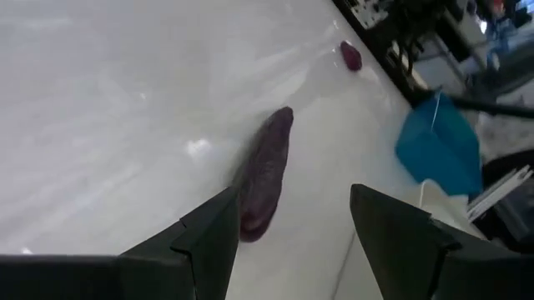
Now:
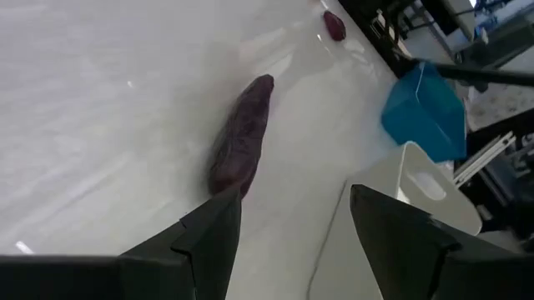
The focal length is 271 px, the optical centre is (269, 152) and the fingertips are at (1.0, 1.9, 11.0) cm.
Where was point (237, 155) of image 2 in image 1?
[259, 192]
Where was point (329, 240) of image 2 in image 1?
[343, 279]
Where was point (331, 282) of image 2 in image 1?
out of view
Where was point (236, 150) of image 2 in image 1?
[258, 188]
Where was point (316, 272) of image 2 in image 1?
out of view
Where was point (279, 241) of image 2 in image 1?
[295, 278]
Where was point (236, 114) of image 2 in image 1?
[258, 150]
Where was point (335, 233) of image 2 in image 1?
[349, 272]
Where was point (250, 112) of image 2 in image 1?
[271, 147]
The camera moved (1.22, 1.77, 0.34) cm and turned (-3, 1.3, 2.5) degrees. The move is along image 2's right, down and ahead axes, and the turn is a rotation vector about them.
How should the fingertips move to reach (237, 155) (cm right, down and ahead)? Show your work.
In image 1: (259, 192)
Lens distortion: small
Without the rotation = (259, 192) rotated by (3, -1.3, -2.5) degrees = (254, 178)
Disparity in y = 178 - 155 = 23 px
Pixels from centre = 178 - 152 = 26 px
Depth = (focal length · move down - pixels from centre · move ahead) / disparity = (271 · 1.77 - 26 · 0.34) / 23 = (479.67 - 8.84) / 23 = 470.83 / 23 = 20.5 cm
Right of the camera = (x - centre x) · depth / focal length = (237 - 269) · 20.5 / 271 = -2.4 cm
Down from the camera = (y - centre y) · depth / focal length = (155 - 152) · 20.5 / 271 = 0.2 cm
Offset = (right, down, depth) - fingertips = (-2.4, 0.2, 20.5) - (1.0, 1.9, 11.0) = (-3.4, -1.7, 9.5) cm
Is that point where the fingertips would close? no
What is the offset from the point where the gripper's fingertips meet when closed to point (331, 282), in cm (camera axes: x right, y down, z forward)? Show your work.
In image 1: out of view, so can't triangulate
Estimated depth ≈ 21.6 cm
Right of the camera = (x - centre x) · depth / focal length = (331 - 269) · 21.6 / 271 = 4.9 cm
Down from the camera = (y - centre y) · depth / focal length = (282 - 152) · 21.6 / 271 = 10.4 cm
Offset = (right, down, depth) - fingertips = (4.9, 10.4, 21.6) - (1.0, 1.9, 11.0) = (3.9, 8.5, 10.6) cm
Is that point where the fingertips would close? no
